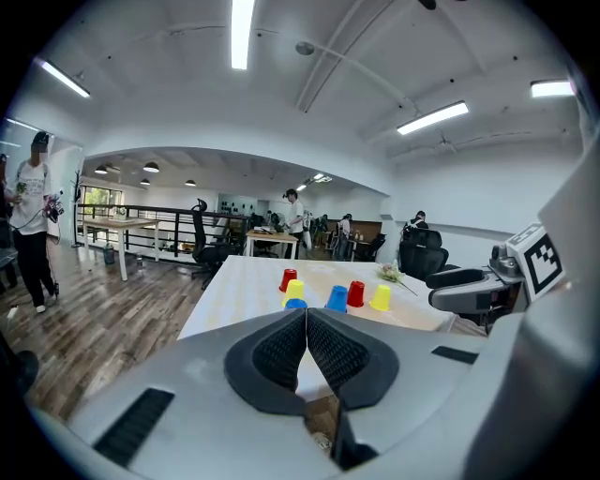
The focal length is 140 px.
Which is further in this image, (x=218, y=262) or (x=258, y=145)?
(x=258, y=145)

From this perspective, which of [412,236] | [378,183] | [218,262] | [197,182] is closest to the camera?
[412,236]

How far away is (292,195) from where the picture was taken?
9.449 ft

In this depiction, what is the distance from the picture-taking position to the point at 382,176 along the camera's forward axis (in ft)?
10.341

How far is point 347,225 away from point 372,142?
91.92 inches

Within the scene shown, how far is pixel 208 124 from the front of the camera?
1863 mm

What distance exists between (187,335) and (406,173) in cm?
444.3

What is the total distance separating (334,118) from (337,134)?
0.362 meters

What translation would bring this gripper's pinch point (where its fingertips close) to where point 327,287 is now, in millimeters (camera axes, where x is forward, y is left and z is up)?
(480, -100, -148)

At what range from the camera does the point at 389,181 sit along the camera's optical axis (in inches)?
127.49

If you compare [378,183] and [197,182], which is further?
[197,182]

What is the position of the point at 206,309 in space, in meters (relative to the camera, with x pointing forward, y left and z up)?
(0.311, 0.254, -0.183)

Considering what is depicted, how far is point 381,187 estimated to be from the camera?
3160 millimetres

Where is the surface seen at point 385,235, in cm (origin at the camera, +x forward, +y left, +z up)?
(337.4, -215.3, 12.8)

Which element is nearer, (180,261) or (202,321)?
(202,321)

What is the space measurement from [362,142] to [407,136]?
1052mm

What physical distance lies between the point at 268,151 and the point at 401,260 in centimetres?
268.7

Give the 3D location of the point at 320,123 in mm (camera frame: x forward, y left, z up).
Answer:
(2491, -369, 2496)

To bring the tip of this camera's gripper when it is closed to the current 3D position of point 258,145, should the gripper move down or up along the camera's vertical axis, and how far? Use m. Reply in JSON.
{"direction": "up", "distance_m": 1.781}

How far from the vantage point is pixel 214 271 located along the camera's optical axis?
181.6 centimetres

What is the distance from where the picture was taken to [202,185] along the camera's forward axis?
14.548 feet

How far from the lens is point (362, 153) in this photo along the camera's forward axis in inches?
114.64

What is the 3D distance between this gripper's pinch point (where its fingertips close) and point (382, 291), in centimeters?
44.8

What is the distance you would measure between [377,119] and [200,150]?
356.1 cm

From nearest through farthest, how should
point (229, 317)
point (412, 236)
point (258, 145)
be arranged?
point (229, 317) → point (412, 236) → point (258, 145)

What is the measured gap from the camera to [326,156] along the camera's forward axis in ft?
8.720

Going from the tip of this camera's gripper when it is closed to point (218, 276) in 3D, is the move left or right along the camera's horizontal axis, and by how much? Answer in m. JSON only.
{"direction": "left", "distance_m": 0.350}
